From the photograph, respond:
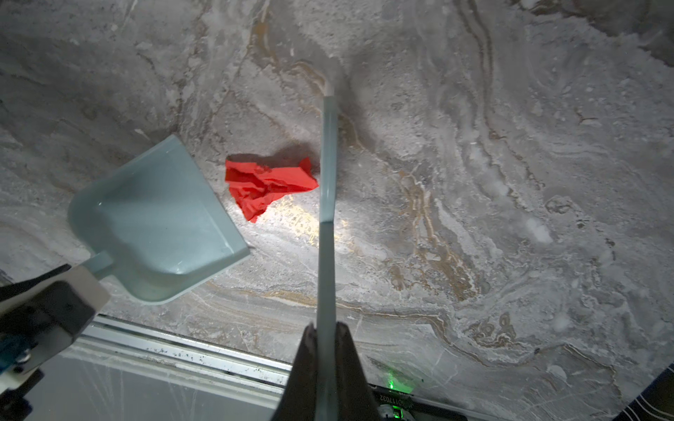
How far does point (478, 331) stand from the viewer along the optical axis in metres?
0.264

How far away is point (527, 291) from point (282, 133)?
0.935 feet

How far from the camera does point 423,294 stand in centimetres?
25.5

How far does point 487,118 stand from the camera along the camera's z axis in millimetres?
191

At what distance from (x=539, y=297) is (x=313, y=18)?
1.065 ft

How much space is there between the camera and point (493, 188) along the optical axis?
20.9 cm

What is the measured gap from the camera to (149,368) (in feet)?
1.104

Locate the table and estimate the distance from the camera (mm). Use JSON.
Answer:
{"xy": [474, 182], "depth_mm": 209}

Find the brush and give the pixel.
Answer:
(326, 174)

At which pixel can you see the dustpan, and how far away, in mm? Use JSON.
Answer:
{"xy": [153, 218], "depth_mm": 238}

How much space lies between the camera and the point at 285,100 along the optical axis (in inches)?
7.92

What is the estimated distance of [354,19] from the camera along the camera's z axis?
17.7 centimetres

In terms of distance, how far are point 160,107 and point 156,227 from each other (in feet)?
0.360

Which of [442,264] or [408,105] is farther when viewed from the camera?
[442,264]

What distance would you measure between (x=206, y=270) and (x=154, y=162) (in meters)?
0.115

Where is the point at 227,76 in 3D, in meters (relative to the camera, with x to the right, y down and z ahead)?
(-0.082, -0.102, 0.199)

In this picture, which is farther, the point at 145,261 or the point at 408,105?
the point at 145,261

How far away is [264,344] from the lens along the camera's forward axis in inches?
12.00

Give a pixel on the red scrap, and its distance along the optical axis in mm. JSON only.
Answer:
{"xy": [269, 186], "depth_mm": 224}

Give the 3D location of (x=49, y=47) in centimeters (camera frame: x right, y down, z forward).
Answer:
(-24.0, -12.9, 20.5)

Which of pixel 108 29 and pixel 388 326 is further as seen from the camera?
pixel 388 326
